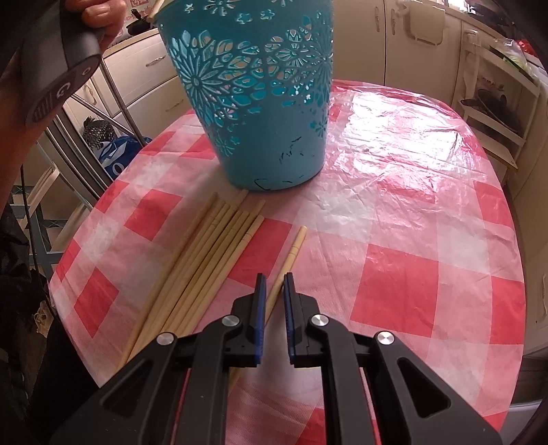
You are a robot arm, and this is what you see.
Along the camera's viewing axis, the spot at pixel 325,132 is 161 mm out.
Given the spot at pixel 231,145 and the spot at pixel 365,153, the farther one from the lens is the spot at pixel 365,153.
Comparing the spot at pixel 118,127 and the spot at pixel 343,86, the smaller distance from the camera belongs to the spot at pixel 343,86.
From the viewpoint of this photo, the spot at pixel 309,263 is 137 mm away.
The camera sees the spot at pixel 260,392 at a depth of 93 mm.
